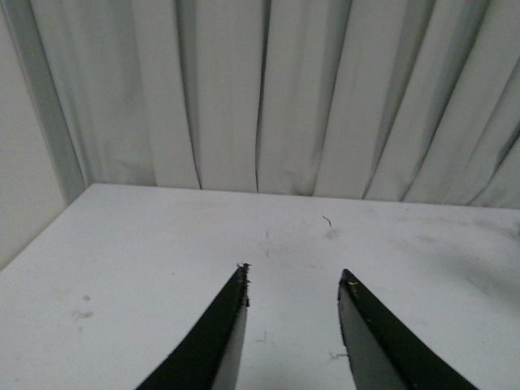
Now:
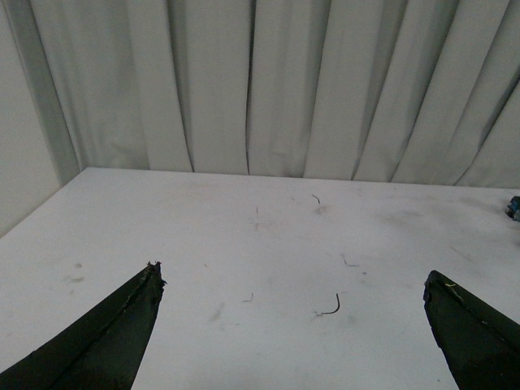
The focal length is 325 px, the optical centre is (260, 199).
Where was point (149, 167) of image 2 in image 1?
[156, 184]
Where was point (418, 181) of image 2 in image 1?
[430, 201]
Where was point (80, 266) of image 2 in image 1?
[88, 298]
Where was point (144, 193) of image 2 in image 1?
[151, 213]
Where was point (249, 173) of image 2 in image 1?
[257, 191]
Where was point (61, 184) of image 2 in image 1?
[66, 203]
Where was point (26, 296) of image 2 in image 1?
[33, 333]
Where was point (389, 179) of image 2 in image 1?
[401, 199]
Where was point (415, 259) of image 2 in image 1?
[430, 292]
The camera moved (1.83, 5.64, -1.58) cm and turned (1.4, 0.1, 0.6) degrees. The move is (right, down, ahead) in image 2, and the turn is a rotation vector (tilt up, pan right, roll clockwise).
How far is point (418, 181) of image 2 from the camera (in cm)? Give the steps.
Match in image 1: (430, 201)
Lens distortion: small
With the camera's turn undone = (430, 201) rotated by (-1.4, -0.1, -0.6) degrees = (429, 207)
Parallax in y = 207 - 181 = 26 px
Pixels from centre = 207 - 199 = 8 px
Depth = (focal length * move down - pixels from centre * move ahead) / parallax = (325 * 5.64 - 8 * (-1.58)) / 26 = (1833 - (-12.64)) / 26 = 1845.64 / 26 = 71.0 cm
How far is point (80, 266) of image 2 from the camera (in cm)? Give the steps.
Match in image 1: (88, 298)
Lens distortion: small
With the camera's turn undone = (88, 298) rotated by (-1.4, -0.1, -0.6) degrees = (87, 309)
Parallax in y = 309 - 266 = 43 px
Pixels from centre = 309 - 199 = 110 px
Depth = (focal length * move down - pixels from centre * move ahead) / parallax = (325 * 5.64 - 110 * (-1.58)) / 43 = (1833 - (-173.8)) / 43 = 2006.8 / 43 = 46.7 cm
